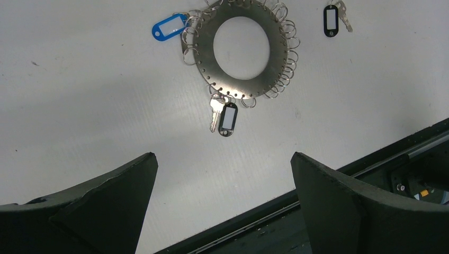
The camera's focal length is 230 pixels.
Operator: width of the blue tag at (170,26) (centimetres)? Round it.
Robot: It measures about 2 centimetres.
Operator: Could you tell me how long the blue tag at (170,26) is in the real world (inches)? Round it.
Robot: Around 2 inches, longest side.
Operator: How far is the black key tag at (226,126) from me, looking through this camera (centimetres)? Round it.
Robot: Estimated at 33 centimetres.
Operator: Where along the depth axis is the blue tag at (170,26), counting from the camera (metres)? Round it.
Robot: Roughly 0.29 metres.
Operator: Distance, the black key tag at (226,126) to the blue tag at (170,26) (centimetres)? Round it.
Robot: About 15 centimetres apart.
